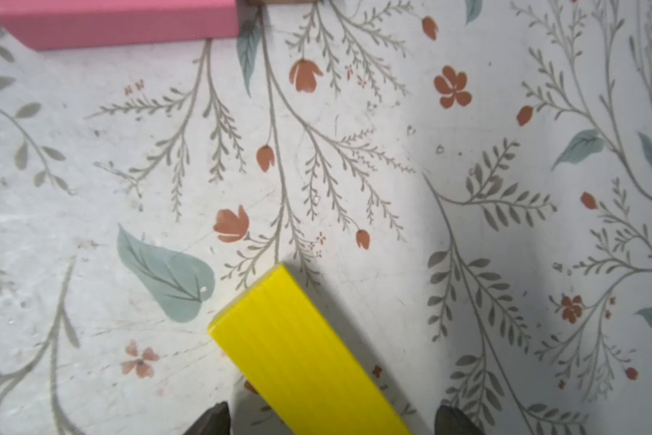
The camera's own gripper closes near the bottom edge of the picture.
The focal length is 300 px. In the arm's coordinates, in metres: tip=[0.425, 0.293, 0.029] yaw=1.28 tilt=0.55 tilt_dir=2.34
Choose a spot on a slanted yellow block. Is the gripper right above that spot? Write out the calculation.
Slanted yellow block: pixel (320, 388)
Spot straight below the gripper: (336, 418)
Offset right in the image ≈ -0.006 m
Offset up in the image ≈ 0.010 m
Image right, in the arm's axes = (cos(yaw), sin(yaw)) = (cos(1.28), sin(1.28)) = (0.287, 0.958)
Image up, in the arm's axes = (-sin(yaw), cos(yaw)) = (-0.958, 0.287)
Move = offset right × image right + offset up × image up = -0.006 × (0.287, 0.958) + 0.010 × (-0.958, 0.287) = (-0.011, -0.003) m
Target = tip + move = (0.425, 0.293) + (-0.011, -0.003) = (0.414, 0.290) m
Length of the move = √((-0.011)² + (-0.003)²) = 0.011 m
Lined up (within 0.02 m)? 0.011 < 0.02, so yes
